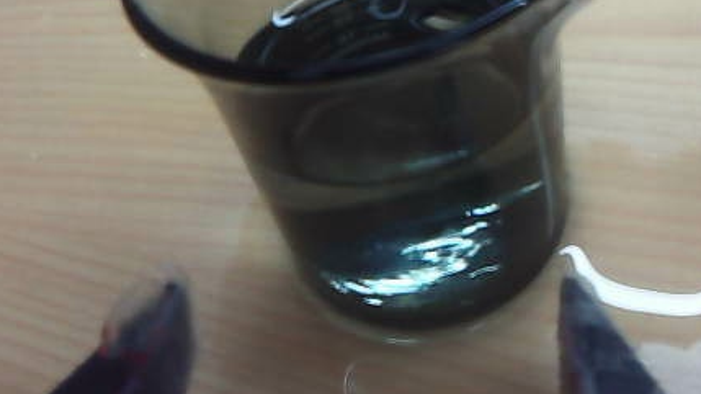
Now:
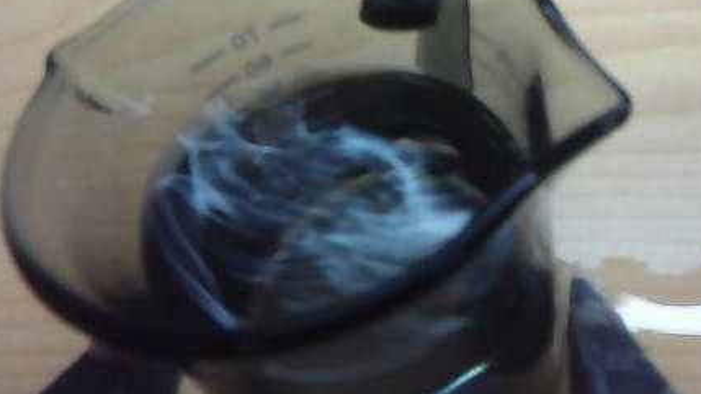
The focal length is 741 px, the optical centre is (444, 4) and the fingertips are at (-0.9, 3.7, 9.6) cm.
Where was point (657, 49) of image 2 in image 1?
out of view
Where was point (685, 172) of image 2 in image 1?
[678, 82]
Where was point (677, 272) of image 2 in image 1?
[654, 156]
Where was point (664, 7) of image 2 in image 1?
out of view
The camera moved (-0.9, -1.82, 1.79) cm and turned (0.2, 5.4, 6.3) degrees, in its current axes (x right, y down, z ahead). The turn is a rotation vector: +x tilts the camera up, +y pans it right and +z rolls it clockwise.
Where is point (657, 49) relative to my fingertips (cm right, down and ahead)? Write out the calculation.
Match in image 1: out of view, so can't triangulate
Estimated depth: about 15.3 cm
Right of the camera = (x - centre x) * depth / focal length = (657 - 444) * 15.3 / 741 = 4.4 cm
Down from the camera = (y - centre y) * depth / focal length = (49 - 4) * 15.3 / 741 = 0.9 cm
Offset = (right, down, depth) - fingertips = (4.4, 0.9, 15.3) - (-0.9, 3.7, 9.6) = (5.3, -2.8, 5.7) cm
Between the fingers? no
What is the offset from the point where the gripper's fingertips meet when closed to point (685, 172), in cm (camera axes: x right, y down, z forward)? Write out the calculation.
Match in image 1: (678, 82)
Lens distortion: small
Without the rotation = (678, 82) rotated by (-0.2, -5.4, -6.3) degrees = (610, 61)
Parallax in y = 61 - 172 = -111 px
Pixels from centre = 61 - 4 = 57 px
Depth = (focal length * move down - pixels from centre * move ahead) / parallax = (741 * (-1.82) - 57 * 1.79) / (-111) = (-1348.62 - 102.03) / (-111) = -1450.65 / (-111) = 13.1 cm
Right of the camera = (x - centre x) * depth / focal length = (685 - 444) * 13.1 / 741 = 4.3 cm
Down from the camera = (y - centre y) * depth / focal length = (172 - 4) * 13.1 / 741 = 3.0 cm
Offset = (right, down, depth) - fingertips = (4.3, 3.0, 13.1) - (-0.9, 3.7, 9.6) = (5.2, -0.7, 3.5) cm
Between the fingers? no
